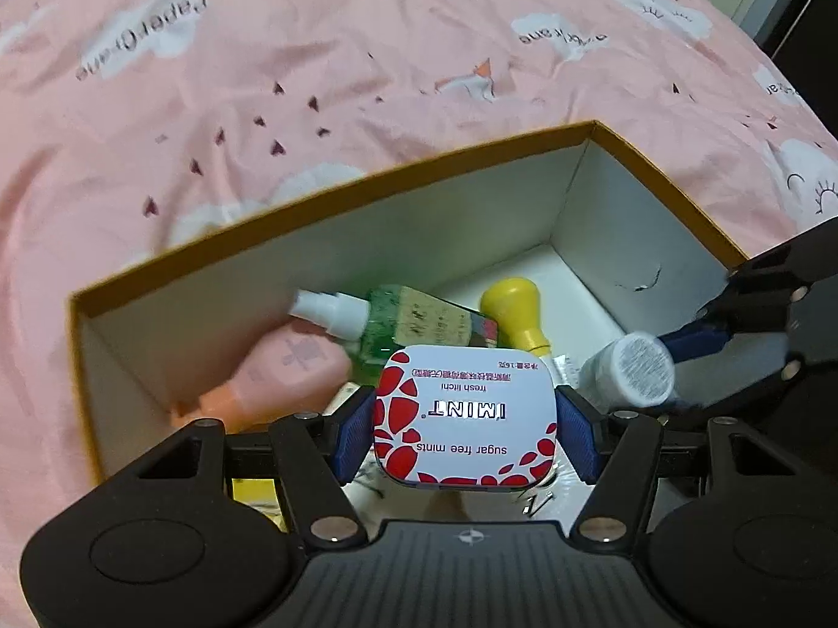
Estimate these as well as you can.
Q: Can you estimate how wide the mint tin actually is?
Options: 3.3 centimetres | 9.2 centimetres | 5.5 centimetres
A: 5.5 centimetres
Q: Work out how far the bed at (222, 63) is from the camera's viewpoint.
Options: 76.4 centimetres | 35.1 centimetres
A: 35.1 centimetres
